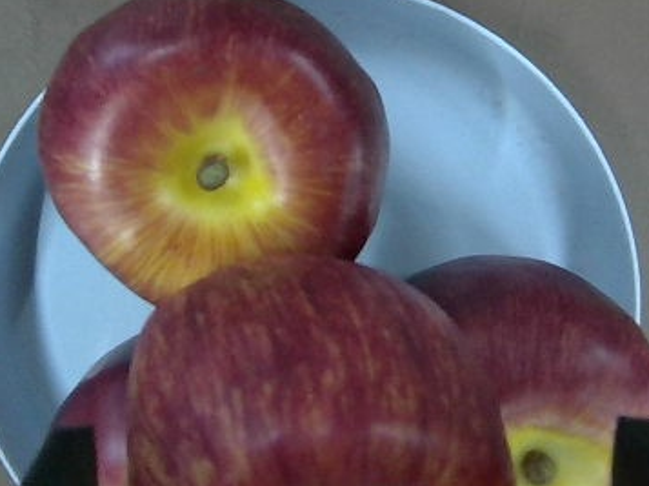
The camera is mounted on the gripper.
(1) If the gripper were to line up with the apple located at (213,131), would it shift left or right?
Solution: left
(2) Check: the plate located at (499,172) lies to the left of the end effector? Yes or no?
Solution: no
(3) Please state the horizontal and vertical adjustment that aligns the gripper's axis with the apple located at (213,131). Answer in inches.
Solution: 1.1 inches to the left, 2.3 inches up
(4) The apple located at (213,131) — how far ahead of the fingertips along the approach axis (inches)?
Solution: approximately 0.5 inches
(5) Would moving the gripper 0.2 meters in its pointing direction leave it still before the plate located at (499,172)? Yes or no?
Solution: no
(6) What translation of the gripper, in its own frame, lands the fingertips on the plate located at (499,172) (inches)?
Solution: 1.8 inches to the right, 1.6 inches up, 3.2 inches forward
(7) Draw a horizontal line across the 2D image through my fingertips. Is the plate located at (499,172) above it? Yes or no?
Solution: yes
